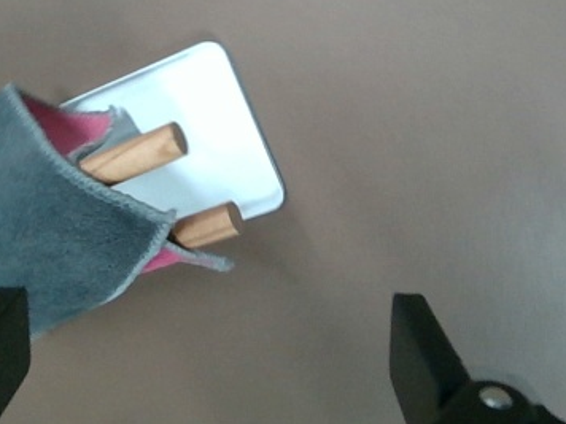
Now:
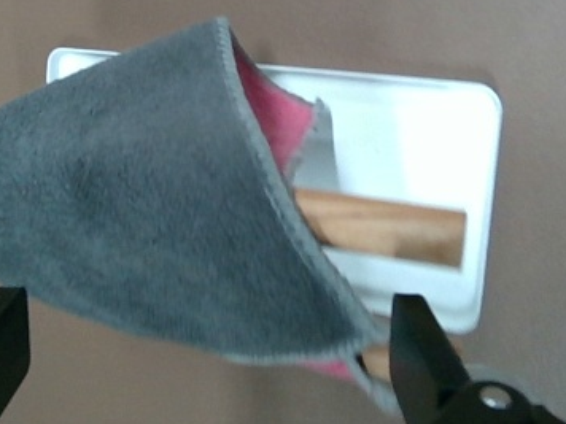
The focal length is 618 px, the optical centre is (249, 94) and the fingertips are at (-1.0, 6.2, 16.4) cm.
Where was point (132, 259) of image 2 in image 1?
[10, 261]
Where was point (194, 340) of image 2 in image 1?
[84, 296]
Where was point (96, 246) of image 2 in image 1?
out of view
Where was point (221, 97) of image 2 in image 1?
[24, 135]
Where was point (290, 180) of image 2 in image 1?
[75, 158]
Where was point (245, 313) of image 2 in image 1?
[90, 251]
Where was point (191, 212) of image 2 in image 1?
[22, 207]
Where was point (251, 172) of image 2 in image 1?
[46, 164]
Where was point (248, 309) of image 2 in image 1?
[89, 247]
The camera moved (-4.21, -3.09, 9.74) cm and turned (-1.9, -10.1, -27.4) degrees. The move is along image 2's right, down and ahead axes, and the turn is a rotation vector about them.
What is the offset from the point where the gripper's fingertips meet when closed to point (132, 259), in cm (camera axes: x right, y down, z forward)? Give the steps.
Match in image 1: (10, 261)
Lens distortion: small
Without the rotation = (10, 261) rotated by (1.9, 10.1, 27.4) degrees = (84, 135)
Parallax in y = 135 − 259 = -124 px
Pixels from centre = 135 − 94 = 41 px
Depth = (focal length × move down − pixels from centre × move ahead) / parallax = (618 × (-3.09) − 41 × 9.74) / (-124) = (-1909.62 − 399.34) / (-124) = -2308.96 / (-124) = 18.6 cm
Right of the camera = (x − centre x) × depth / focal length = (132 − 249) × 18.6 / 618 = -3.5 cm
Down from the camera = (y − centre y) × depth / focal length = (259 − 94) × 18.6 / 618 = 5.0 cm
From the fingertips = (right, down, depth) − fingertips = (-3.5, 5.0, 18.6) − (-1.0, 6.2, 16.4) = (-2.5, -1.2, 2.2) cm
Would the fingertips close on that exact spot? no
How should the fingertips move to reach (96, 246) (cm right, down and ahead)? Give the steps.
Match in image 1: out of view, so can't triangulate
Depth by eye ≈ 18.5 cm
Right of the camera = (x − centre x) × depth / focal length = (96 − 249) × 18.5 / 618 = -4.6 cm
Down from the camera = (y − centre y) × depth / focal length = (246 − 94) × 18.5 / 618 = 4.6 cm
From the fingertips = (right, down, depth) − fingertips = (-4.6, 4.6, 18.5) − (-1.0, 6.2, 16.4) = (-3.6, -1.6, 2.1) cm
Would the fingertips close on that exact spot? no
